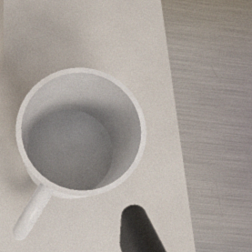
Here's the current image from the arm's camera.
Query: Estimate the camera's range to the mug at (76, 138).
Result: 27.8 cm.
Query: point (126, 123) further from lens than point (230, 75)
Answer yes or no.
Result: No.
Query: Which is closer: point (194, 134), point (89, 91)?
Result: Point (89, 91).
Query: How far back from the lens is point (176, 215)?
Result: 28.8 cm.
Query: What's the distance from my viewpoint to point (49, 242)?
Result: 25.9 cm.
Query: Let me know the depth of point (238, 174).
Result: 31.0 cm.
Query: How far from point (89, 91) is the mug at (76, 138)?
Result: 5.6 cm.
